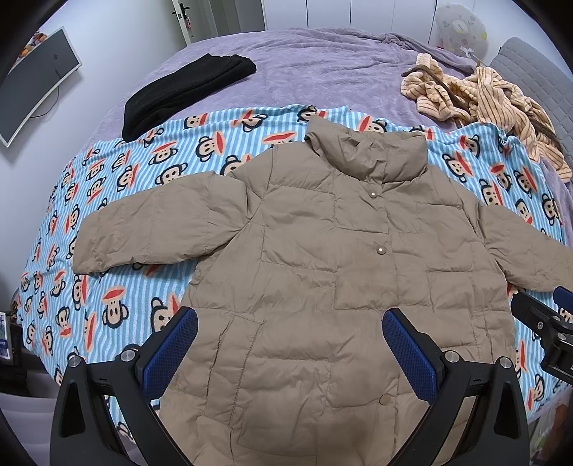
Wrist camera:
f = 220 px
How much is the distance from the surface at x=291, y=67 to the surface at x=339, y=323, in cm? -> 76.2 cm
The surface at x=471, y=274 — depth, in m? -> 0.265 m
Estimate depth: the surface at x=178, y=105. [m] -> 0.509 m
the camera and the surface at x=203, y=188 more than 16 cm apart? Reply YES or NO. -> YES
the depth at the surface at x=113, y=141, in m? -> 0.497 m
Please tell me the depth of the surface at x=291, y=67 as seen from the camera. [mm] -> 568 mm
